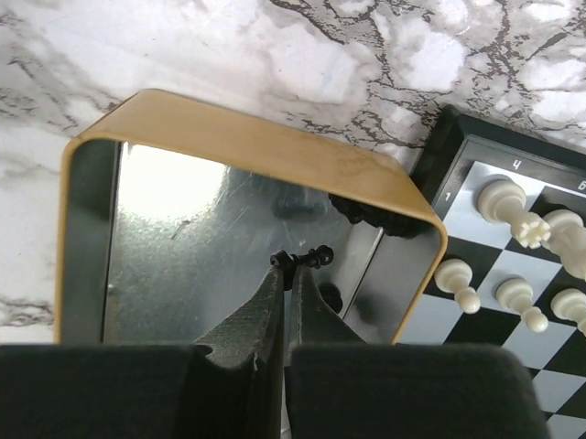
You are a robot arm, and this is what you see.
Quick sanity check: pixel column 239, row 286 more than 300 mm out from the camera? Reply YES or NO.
NO.
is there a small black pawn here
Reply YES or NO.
YES.
